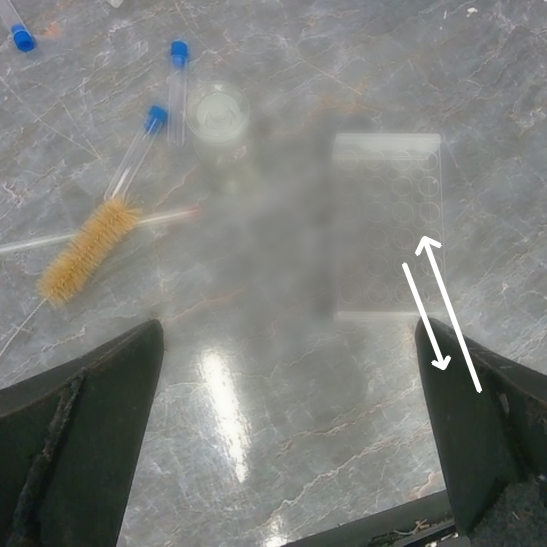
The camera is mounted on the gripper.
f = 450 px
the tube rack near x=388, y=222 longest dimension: 12.9 centimetres
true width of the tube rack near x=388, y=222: 7.7 centimetres
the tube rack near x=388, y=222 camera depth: 31.9 centimetres
